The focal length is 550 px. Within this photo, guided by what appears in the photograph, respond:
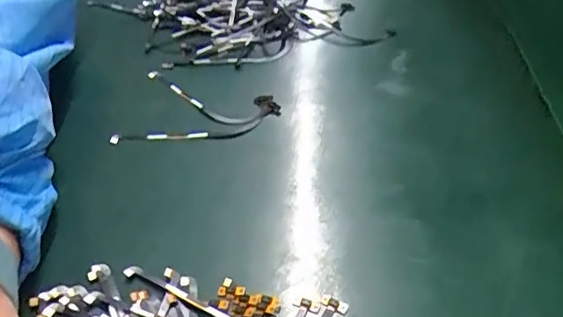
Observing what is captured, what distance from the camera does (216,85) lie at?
0.314 m

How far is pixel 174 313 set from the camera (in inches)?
8.28

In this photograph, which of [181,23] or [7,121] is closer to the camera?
[7,121]

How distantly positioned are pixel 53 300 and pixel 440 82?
23.6cm

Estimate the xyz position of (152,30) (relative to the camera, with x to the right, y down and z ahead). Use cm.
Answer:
(-8.6, -8.5, 36.5)

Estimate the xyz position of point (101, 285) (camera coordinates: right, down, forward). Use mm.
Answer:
(-72, 51, 220)

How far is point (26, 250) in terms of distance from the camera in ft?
0.707

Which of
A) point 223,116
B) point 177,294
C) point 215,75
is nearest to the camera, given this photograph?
point 177,294

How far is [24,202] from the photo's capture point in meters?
0.224

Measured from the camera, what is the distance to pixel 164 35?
35.3 centimetres

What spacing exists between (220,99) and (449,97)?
0.132m

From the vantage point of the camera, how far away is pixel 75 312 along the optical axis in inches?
8.31

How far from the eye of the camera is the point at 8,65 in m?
0.241

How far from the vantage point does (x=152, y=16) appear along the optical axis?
1.224ft

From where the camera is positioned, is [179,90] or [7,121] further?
[179,90]

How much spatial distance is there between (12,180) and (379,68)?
0.213 meters

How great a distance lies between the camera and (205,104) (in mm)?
300

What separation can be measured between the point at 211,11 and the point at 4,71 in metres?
0.162

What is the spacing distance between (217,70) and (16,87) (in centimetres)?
12.0

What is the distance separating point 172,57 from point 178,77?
0.073 ft

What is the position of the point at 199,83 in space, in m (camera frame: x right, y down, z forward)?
(-0.048, -0.044, 0.318)

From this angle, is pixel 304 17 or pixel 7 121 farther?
pixel 304 17

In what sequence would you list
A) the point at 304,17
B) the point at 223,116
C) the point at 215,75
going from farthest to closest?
the point at 304,17
the point at 215,75
the point at 223,116
